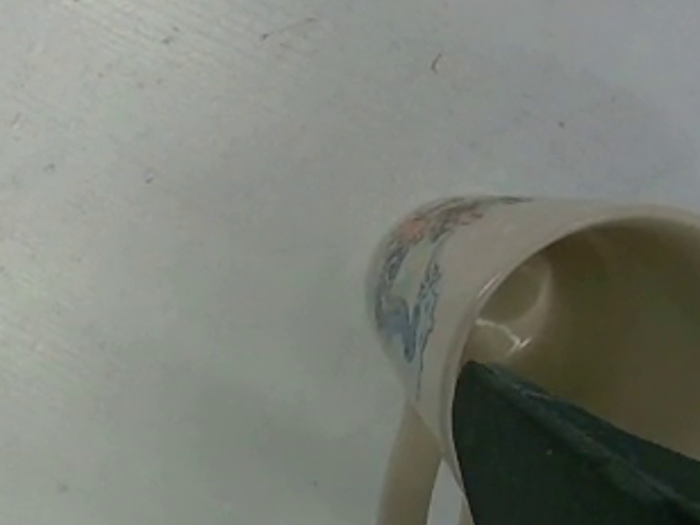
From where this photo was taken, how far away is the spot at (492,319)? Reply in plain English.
The range from the camera to the spot at (492,319) is 36.2 centimetres.
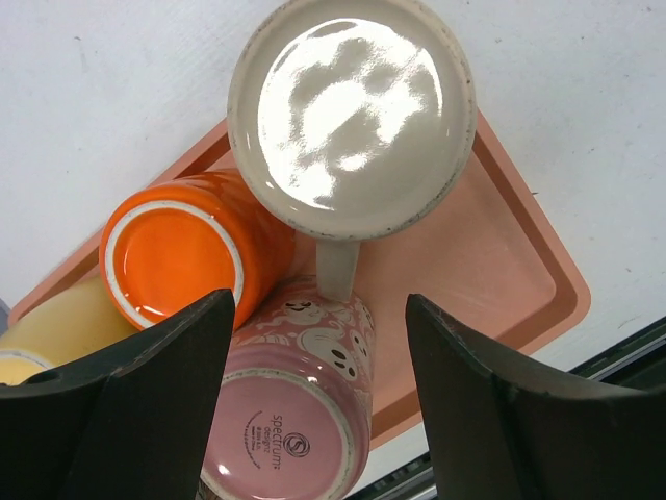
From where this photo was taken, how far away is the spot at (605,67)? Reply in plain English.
The range from the camera to the spot at (605,67) is 24.3 centimetres.
